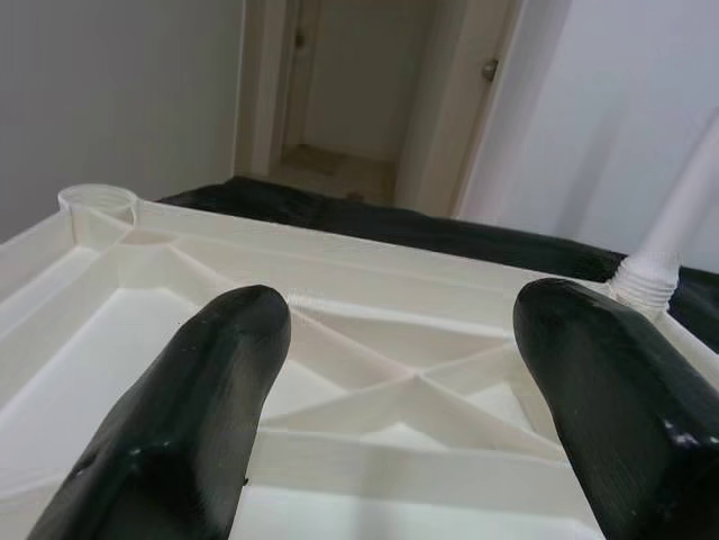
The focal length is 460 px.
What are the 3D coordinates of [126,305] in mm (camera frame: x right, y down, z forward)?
(-154, 24, 295)

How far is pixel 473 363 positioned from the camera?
0.27 m

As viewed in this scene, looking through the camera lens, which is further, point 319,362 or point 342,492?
point 319,362

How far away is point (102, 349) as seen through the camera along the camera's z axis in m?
0.25

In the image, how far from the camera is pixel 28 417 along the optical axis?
20.2cm

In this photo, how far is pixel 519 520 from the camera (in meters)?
0.20

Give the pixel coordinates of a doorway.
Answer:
[347, 91]

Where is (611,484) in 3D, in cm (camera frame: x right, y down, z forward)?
(3.6, 3.2, 6.7)

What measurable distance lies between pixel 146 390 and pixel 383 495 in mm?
160

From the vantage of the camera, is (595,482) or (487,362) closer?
(595,482)

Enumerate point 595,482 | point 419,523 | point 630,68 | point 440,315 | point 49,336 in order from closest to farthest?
1. point 595,482
2. point 419,523
3. point 49,336
4. point 440,315
5. point 630,68

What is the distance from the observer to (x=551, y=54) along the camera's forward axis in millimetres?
572

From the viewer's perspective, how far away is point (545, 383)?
89 mm

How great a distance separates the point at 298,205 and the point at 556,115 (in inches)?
14.06

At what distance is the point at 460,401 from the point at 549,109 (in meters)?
0.49

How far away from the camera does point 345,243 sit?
0.35 meters

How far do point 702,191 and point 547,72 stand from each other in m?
0.28

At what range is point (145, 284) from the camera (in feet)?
1.00
